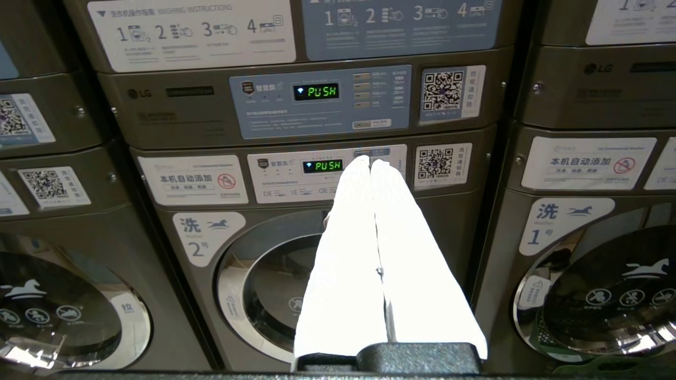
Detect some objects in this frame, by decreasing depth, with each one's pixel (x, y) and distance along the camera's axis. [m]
- gray washing machine: [85, 283], 0.814 m
- gray washing machine: [578, 275], 0.777 m
- gray washing machine: [244, 226], 0.705 m
- gray washing machine: [48, 105], 0.574 m
- gray washing machine: [592, 64], 0.525 m
- gray washing machine: [127, 36], 0.503 m

